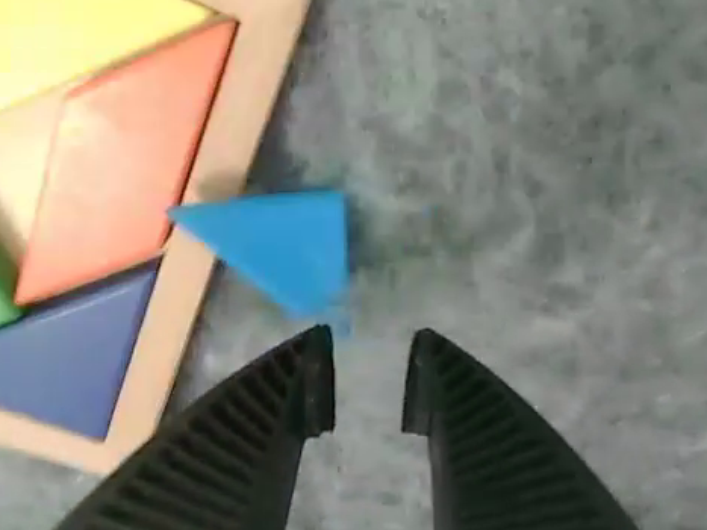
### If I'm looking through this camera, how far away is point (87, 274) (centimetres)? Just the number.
14.7

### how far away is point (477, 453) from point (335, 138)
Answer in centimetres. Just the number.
7.0

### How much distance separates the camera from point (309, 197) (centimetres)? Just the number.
13.6

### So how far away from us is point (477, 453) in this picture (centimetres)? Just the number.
9.6

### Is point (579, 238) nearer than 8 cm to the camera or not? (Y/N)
N

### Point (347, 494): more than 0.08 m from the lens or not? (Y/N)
Y

